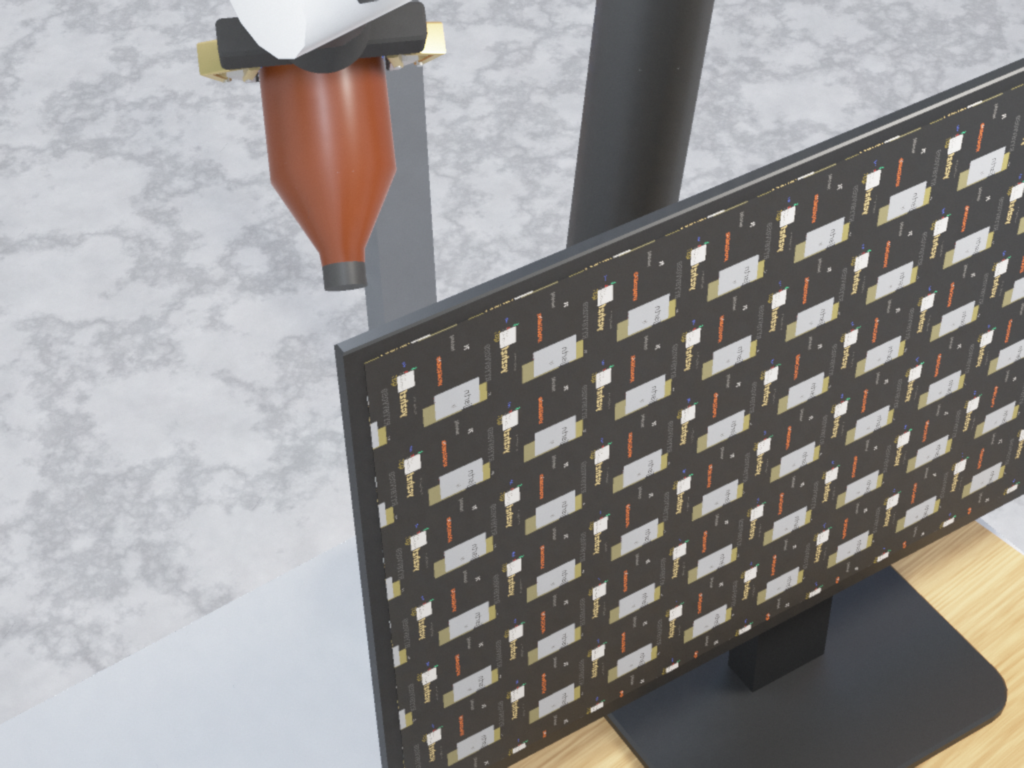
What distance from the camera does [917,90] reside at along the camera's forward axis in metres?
3.137

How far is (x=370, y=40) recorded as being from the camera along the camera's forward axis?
123.8 cm

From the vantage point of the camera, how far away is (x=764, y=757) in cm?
112.5

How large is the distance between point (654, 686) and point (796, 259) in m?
0.289

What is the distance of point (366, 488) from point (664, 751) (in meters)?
0.375

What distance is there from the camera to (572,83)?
10.398 feet

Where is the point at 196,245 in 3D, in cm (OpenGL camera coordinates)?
(-47.6, 20.9, -288.4)

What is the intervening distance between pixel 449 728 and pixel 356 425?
9.47 inches

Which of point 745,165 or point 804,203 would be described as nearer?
point 804,203

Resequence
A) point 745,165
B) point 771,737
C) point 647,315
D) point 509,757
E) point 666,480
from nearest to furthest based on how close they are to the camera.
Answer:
point 647,315 → point 666,480 → point 509,757 → point 771,737 → point 745,165

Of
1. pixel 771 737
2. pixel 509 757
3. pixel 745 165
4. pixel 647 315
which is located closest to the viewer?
pixel 647 315

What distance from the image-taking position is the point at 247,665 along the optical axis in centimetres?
119.4

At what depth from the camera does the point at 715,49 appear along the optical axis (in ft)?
10.607

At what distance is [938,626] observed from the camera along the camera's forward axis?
119.3 centimetres

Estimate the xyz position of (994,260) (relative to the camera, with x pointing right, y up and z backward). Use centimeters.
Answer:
(25.1, 6.4, -99.6)

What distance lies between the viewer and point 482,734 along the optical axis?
1.003 m

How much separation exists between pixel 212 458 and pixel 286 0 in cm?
155.4

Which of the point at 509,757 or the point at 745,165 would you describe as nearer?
the point at 509,757

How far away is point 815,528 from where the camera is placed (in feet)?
3.483

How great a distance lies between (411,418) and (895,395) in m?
0.321

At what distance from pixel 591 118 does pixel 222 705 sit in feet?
1.393

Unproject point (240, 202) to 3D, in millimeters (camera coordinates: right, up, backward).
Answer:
(-420, 281, -2957)
